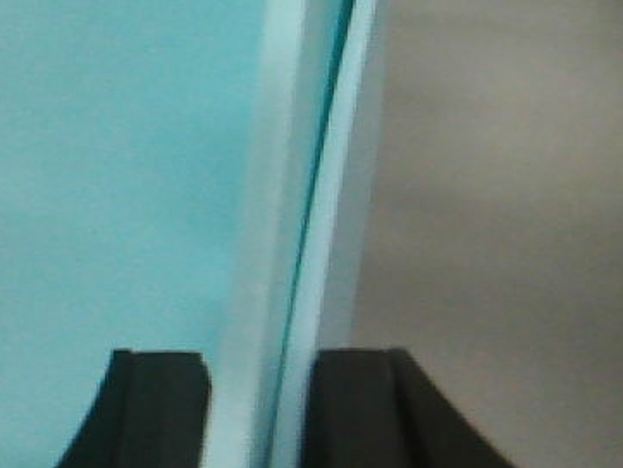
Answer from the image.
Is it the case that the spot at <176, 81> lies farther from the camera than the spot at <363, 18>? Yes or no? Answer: Yes
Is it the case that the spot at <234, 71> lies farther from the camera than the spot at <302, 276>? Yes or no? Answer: Yes
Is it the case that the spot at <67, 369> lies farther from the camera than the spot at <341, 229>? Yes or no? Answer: Yes
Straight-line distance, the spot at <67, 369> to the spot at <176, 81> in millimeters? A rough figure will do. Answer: Around 84 mm
